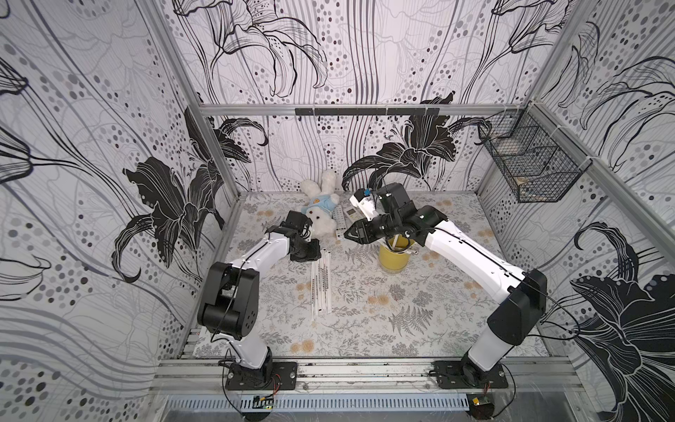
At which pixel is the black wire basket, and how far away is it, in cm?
(533, 155), 91.0 cm
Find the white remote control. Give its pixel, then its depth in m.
(338, 214), 1.131 m
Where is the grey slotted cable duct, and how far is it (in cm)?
(438, 403), 71.3 cm
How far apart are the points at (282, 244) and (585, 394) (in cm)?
94.3
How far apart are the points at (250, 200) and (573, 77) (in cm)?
126.5
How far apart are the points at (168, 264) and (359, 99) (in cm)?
85.2
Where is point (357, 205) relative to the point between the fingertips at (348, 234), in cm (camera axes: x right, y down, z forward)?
2.3, -8.3, -6.0
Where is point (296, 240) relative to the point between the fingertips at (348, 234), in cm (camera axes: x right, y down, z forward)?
-14.5, 1.3, -5.0
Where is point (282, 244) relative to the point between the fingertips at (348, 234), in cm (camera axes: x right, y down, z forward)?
-16.7, 1.6, -12.2
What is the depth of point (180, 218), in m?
0.870
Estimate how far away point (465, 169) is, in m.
1.191
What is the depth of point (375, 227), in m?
0.669
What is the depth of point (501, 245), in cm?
110.0
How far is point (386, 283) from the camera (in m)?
0.944
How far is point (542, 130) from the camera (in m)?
0.843
